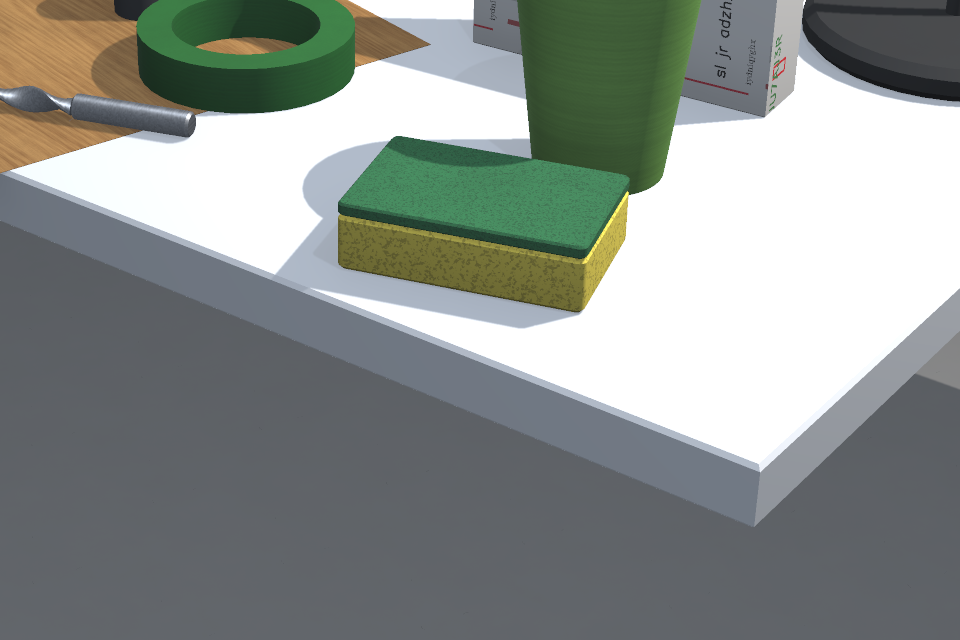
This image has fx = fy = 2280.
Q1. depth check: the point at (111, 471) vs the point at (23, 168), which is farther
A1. point at (111, 471)

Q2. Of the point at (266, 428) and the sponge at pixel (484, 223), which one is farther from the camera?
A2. point at (266, 428)

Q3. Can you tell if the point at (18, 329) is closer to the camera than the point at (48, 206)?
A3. No

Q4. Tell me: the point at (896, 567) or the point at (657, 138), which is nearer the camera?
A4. point at (657, 138)

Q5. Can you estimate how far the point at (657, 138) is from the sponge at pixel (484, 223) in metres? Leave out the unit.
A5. 0.13

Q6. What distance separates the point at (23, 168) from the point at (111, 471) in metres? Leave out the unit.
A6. 1.15

